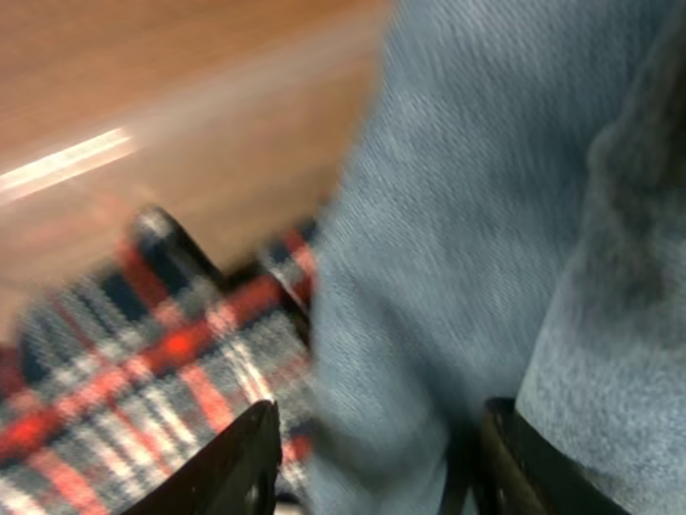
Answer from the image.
Prompt: Is distance camera to the spot at pixel 26,43 smaller than 100 mm?
Response: nope

Prompt: Out of the spot at pixel 167,421 and the spot at pixel 510,455, which one is the farther away?
Response: The spot at pixel 167,421 is further.

Prompt: How far is the spot at pixel 317,142 from where the picture was taken?
Response: It's about 232 mm away.

Prompt: Length of the straight line joining the spot at pixel 317,142 and the spot at pixel 167,421?
Response: roughly 152 mm

